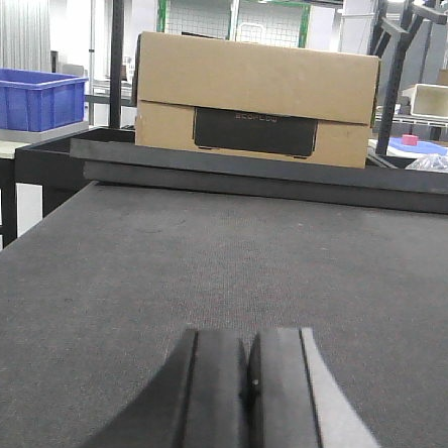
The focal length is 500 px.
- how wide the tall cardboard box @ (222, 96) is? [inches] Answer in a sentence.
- The breadth of the tall cardboard box @ (222, 96) is about 8.0 in.
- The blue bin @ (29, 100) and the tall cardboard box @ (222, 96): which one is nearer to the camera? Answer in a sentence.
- From the camera's viewpoint, the closer of the blue bin @ (29, 100) and the tall cardboard box @ (222, 96) is the tall cardboard box.
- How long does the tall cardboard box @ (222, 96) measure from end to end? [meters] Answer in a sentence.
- End to end, the tall cardboard box @ (222, 96) spans about 0.440 m.
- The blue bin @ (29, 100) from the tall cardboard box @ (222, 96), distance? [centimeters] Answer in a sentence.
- The distance from the blue bin @ (29, 100) to the tall cardboard box @ (222, 96) is 74.5 cm.
